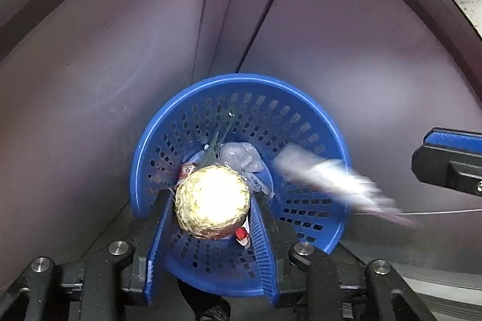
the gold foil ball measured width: 3.3cm
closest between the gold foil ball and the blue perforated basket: the gold foil ball
